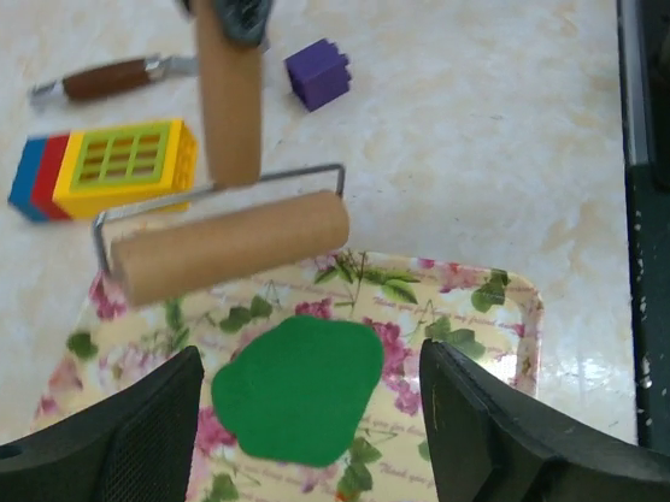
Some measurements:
From the fingertips, the distance to the dough at (299, 390) comes to 0.172 m.
Distance from the claw tips to the rolling pin at (227, 247) is estimated at 0.087 m.
